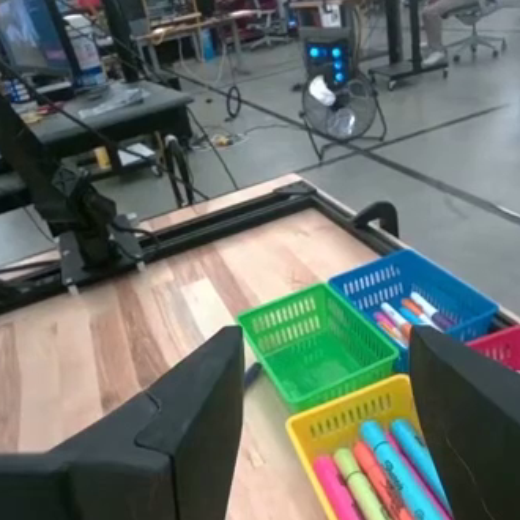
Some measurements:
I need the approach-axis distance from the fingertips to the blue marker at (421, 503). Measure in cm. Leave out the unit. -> 17.7
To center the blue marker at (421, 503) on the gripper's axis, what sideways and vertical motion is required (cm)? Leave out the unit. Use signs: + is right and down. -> (+9.1, +23.5)
